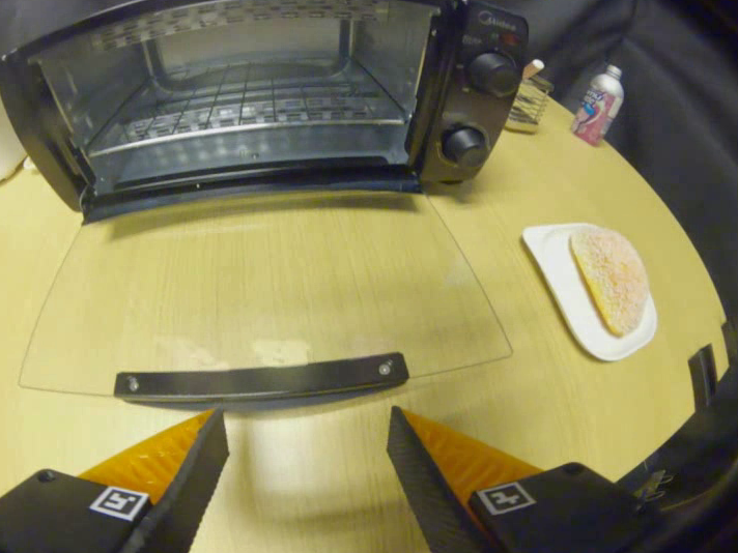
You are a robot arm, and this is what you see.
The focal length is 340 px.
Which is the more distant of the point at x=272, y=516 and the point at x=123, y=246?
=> the point at x=123, y=246
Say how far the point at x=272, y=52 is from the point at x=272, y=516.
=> 47.8 centimeters
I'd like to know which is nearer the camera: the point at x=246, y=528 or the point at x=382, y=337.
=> the point at x=246, y=528
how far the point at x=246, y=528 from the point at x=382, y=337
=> 15.2 centimeters
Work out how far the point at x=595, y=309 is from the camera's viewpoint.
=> 23.4 centimeters
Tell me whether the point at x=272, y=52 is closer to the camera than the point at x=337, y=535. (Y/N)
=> N
